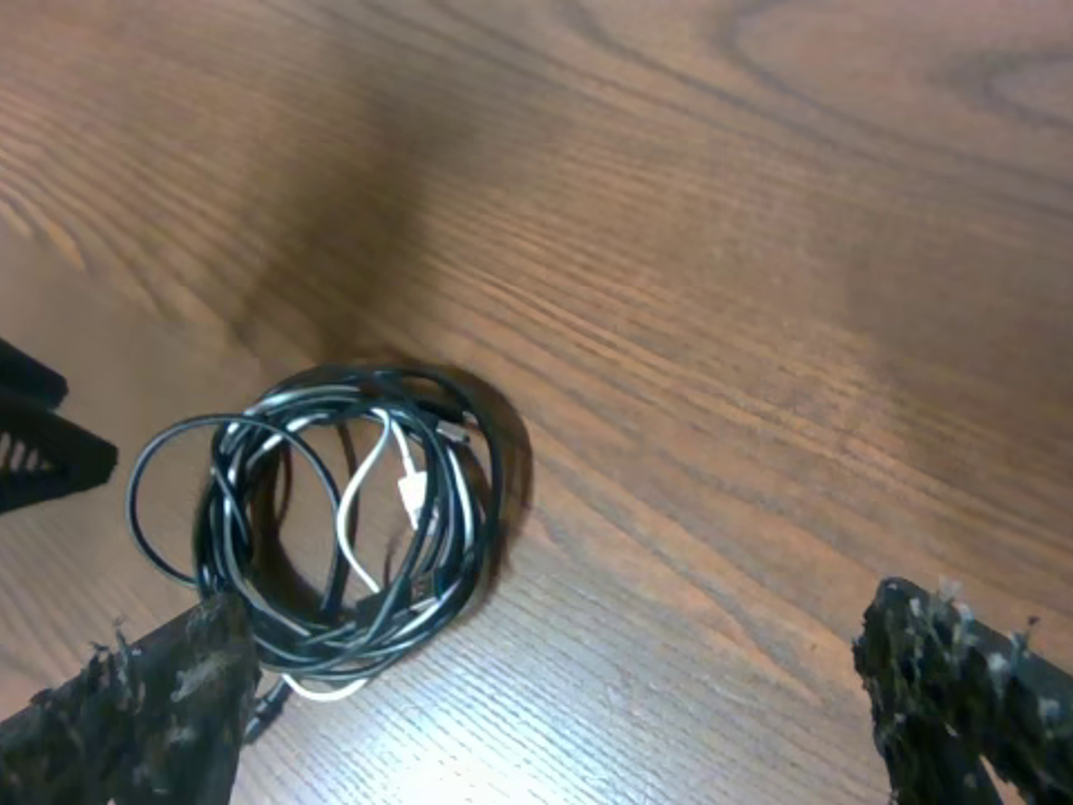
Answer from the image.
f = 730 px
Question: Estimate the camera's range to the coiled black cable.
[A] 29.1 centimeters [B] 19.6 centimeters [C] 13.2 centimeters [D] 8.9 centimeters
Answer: A

